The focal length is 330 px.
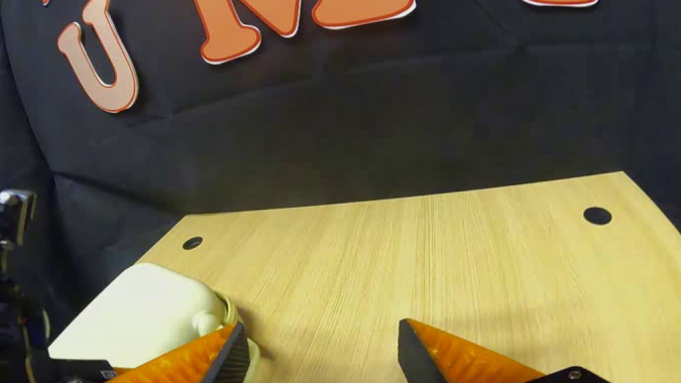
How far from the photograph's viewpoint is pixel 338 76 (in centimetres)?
50.8

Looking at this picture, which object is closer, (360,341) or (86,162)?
(360,341)

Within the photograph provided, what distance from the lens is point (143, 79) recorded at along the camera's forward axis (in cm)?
56.1

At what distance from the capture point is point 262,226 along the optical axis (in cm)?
71.8

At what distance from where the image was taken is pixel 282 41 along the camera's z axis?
0.478 meters

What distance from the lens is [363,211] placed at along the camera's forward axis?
26.45 inches

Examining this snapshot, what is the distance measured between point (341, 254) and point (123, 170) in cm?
64.2

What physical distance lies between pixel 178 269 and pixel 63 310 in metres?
0.446

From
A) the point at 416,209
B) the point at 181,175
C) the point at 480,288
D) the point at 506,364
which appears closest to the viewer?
the point at 506,364

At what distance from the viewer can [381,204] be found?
679 mm

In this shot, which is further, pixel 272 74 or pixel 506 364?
pixel 272 74

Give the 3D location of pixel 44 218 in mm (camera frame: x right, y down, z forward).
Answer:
(-970, 108, 745)

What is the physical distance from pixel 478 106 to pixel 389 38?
194 mm

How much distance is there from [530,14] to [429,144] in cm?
32.2

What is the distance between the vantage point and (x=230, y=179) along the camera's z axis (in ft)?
2.324

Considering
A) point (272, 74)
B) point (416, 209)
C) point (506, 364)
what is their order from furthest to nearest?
point (416, 209) > point (272, 74) > point (506, 364)

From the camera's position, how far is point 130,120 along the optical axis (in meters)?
0.639

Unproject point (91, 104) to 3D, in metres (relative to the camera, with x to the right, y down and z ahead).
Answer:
(-0.630, -0.253, 0.626)

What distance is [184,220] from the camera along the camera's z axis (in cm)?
85.1

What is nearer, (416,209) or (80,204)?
(416,209)

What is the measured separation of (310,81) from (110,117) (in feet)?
1.732

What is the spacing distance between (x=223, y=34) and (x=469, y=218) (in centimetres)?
56.9

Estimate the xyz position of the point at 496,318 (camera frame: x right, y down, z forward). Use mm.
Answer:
(203, 184, 356)
